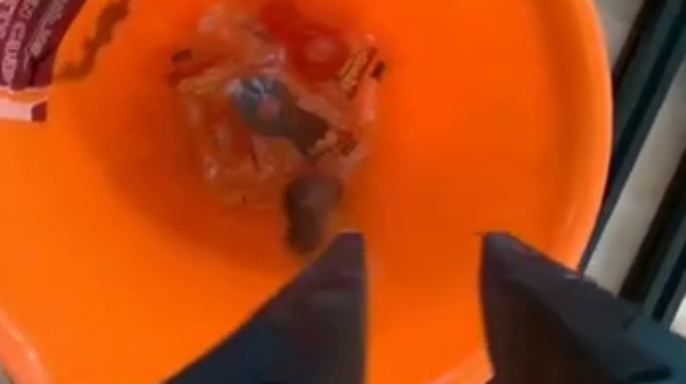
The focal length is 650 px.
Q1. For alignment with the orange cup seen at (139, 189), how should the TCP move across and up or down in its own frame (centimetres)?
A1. left by 9.9 cm, then down by 4.4 cm

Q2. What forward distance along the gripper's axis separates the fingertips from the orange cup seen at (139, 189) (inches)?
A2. about 5.0 in

